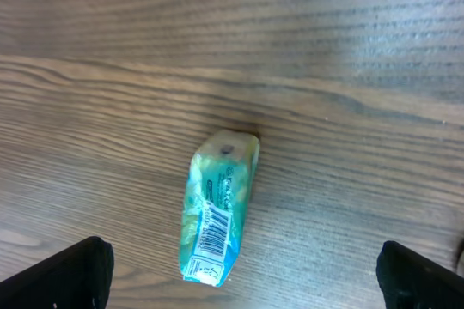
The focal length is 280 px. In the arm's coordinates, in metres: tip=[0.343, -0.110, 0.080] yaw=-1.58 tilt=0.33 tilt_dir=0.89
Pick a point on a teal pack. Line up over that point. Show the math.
Teal pack: at (222, 166)
Going straight down, the gripper lands at: (276, 176)
Offset right in the picture ≈ -0.018 m
Offset up in the picture ≈ 0.019 m
Picture right, in the arm's axes = (cos(yaw), sin(yaw)) = (cos(-1.58), sin(-1.58)) = (-0.009, -1.000)
Picture up, in the arm's axes = (-sin(yaw), cos(yaw)) = (1.000, -0.009)
Move = offset right × picture right + offset up × picture up = -0.018 × (-0.009, -1.000) + 0.019 × (1.000, -0.009) = (0.019, 0.018) m
New position = tip + move = (0.343, -0.110) + (0.019, 0.018) = (0.362, -0.092) m
Length of the move = √(0.019² + 0.018²) = 0.026 m
Lined up before the move (within 0.02 m)? 0.026 ≥ 0.02, so no
